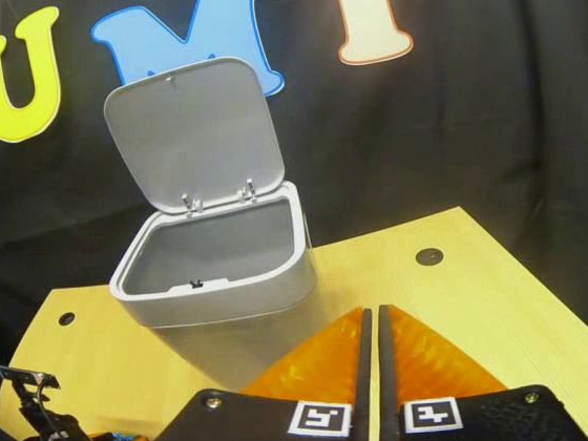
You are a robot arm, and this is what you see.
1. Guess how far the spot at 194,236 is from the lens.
463mm
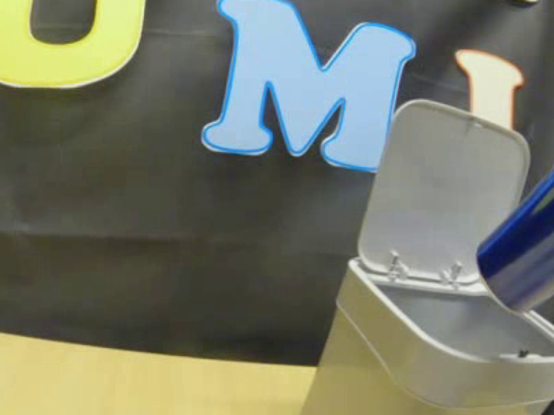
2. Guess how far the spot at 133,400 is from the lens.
585mm
